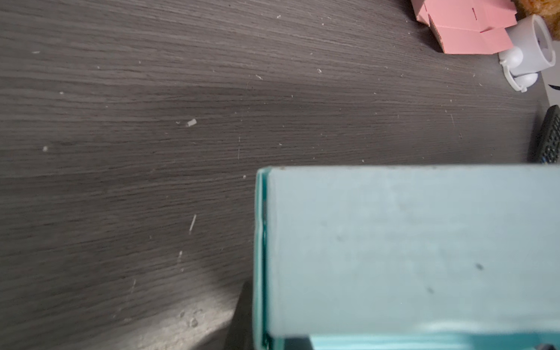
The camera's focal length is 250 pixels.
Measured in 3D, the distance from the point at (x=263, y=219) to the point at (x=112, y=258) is 10.4 cm.
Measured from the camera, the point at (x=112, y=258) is 12.7 cm away.
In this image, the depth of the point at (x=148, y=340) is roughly 13.3 cm.
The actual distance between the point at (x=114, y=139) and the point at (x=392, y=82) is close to 25.8 cm.
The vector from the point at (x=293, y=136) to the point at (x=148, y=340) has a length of 14.6 cm.
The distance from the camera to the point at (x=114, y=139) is 13.1 cm.
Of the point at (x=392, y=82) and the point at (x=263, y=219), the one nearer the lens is the point at (x=263, y=219).
